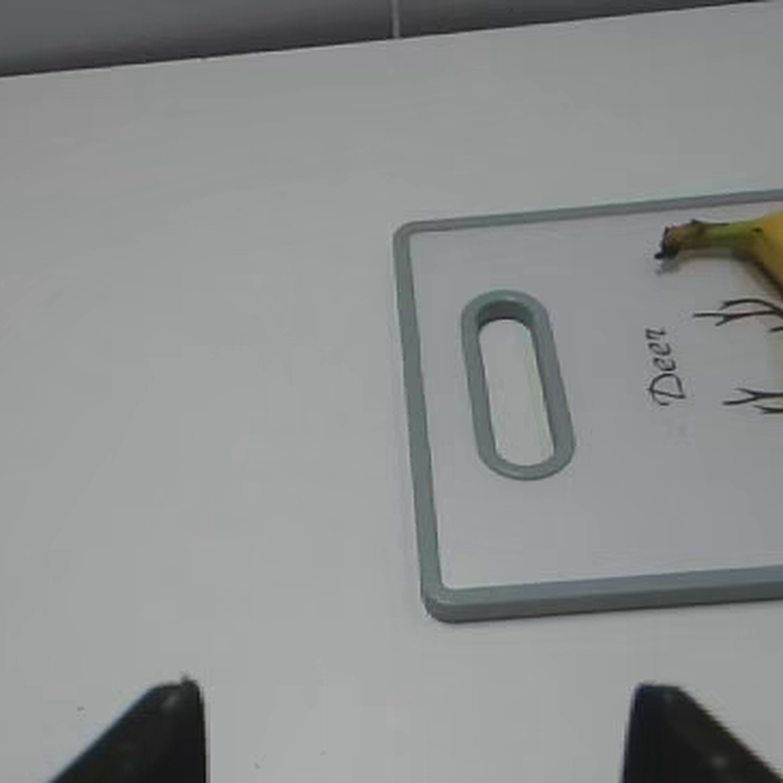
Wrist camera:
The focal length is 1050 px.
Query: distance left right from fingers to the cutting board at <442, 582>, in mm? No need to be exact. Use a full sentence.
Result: The sideways correction needed to align the end effector with the cutting board at <442, 582> is 15 mm to the right.
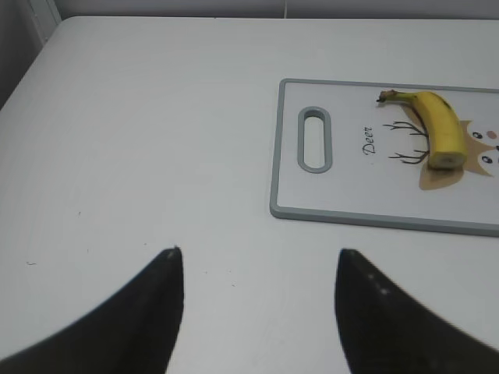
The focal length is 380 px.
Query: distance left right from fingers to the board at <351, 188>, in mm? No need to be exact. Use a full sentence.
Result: The sideways correction needed to align the end effector with the board at <351, 188> is 104 mm to the right.
